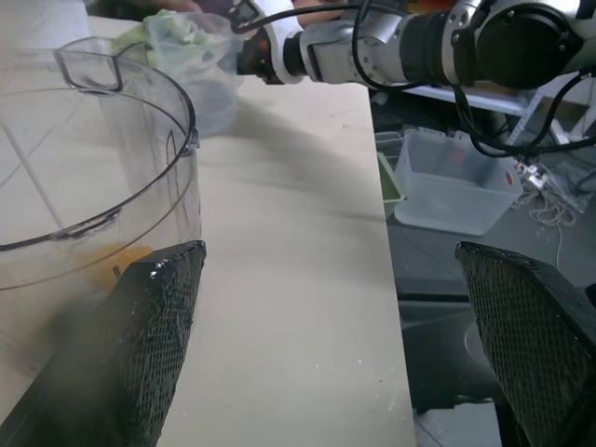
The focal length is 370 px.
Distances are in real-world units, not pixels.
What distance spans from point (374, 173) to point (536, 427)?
374 mm

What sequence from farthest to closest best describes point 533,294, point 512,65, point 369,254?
point 369,254, point 512,65, point 533,294

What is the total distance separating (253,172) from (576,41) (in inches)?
11.34

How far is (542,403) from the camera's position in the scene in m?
0.065

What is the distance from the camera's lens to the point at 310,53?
1.261 feet

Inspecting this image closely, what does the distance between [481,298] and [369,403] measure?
19.3cm

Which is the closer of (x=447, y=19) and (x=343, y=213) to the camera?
(x=447, y=19)

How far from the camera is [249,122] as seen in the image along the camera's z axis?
0.465m

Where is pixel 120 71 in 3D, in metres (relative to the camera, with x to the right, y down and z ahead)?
(-0.093, -0.082, 0.195)

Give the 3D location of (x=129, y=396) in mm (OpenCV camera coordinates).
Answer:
(-26, 27, 57)

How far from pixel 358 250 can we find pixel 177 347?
0.912 feet

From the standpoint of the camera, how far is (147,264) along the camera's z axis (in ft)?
0.239

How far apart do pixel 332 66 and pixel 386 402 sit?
0.316 metres

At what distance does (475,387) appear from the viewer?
355 mm

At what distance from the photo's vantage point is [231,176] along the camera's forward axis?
0.393m

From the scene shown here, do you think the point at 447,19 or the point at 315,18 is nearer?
the point at 447,19

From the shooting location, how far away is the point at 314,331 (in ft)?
0.925

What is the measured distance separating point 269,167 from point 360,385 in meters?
0.245

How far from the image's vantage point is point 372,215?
37.6cm

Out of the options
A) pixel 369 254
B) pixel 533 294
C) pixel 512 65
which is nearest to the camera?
pixel 533 294

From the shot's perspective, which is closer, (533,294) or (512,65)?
(533,294)

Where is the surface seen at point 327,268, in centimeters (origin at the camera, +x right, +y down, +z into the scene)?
(2.8, 3.8, 32.5)

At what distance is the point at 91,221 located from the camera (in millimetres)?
115
